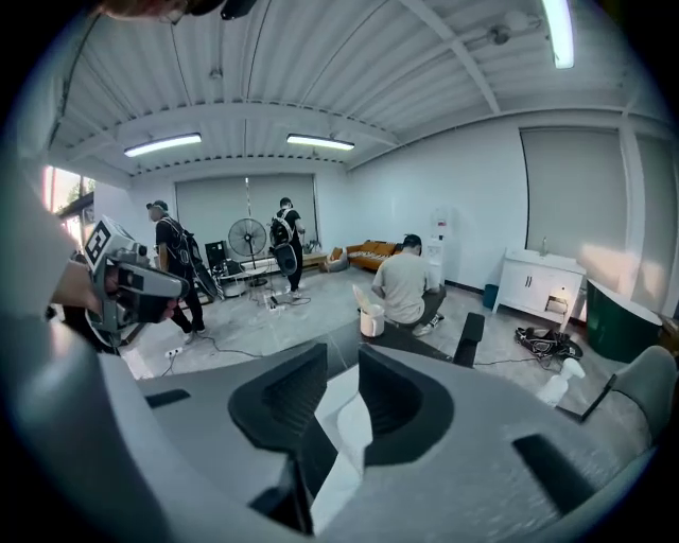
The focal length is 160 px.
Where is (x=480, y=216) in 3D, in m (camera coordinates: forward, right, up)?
(1.955, 2.145, 0.765)

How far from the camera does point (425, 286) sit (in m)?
1.320

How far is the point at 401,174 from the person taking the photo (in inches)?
118.72

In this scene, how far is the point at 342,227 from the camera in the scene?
4758 millimetres

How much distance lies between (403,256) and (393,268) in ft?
0.504

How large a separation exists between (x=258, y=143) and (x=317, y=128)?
1.292m

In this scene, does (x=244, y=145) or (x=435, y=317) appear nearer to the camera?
(x=435, y=317)

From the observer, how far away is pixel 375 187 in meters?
3.750

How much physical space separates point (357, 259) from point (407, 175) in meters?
2.212

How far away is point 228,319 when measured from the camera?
2.003 m

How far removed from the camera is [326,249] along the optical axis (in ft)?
15.411

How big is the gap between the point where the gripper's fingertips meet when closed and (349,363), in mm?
402

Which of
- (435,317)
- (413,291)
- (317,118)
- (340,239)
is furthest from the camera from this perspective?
(340,239)

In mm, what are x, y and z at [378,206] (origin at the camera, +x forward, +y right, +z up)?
(3806, 926, 1504)

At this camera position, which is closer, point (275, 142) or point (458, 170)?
point (458, 170)

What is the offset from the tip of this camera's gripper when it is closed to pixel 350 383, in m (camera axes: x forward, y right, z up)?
(0.266, 0.032, -0.262)

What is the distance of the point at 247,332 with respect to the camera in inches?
68.33

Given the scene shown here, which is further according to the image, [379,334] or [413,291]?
[413,291]

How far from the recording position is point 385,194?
351.8 centimetres

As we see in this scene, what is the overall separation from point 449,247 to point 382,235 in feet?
5.584

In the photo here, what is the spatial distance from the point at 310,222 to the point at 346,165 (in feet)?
6.584

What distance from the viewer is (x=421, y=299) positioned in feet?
4.401

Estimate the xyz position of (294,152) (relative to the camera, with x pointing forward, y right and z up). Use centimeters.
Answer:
(331.5, -113.2, 276.9)

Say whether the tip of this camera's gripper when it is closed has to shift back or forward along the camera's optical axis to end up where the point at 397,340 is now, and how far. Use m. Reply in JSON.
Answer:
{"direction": "forward", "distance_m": 0.396}

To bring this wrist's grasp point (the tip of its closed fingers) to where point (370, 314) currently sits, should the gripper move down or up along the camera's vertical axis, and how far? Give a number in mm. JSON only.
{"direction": "down", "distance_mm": 109}

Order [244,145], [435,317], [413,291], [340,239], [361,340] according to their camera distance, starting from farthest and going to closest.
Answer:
1. [340,239]
2. [244,145]
3. [435,317]
4. [413,291]
5. [361,340]

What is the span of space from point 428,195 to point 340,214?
2615 mm
